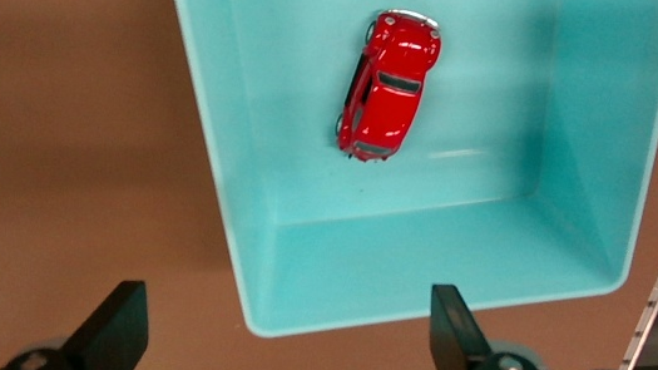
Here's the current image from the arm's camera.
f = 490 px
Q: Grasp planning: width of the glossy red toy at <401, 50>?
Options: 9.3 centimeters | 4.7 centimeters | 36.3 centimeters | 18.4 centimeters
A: 4.7 centimeters
